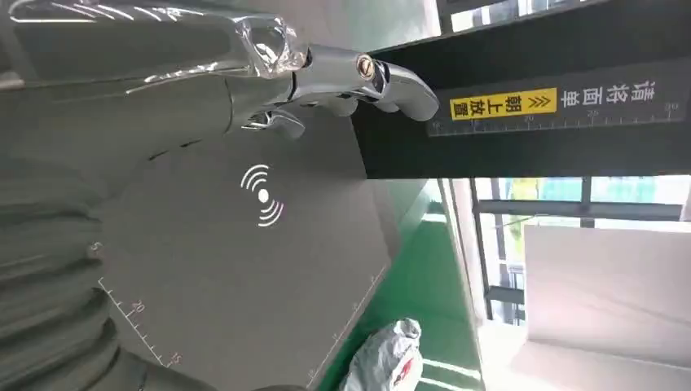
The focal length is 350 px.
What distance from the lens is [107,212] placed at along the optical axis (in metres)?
0.192

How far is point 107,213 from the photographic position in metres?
0.192

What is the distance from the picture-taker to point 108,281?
0.191 m

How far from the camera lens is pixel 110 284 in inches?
7.53
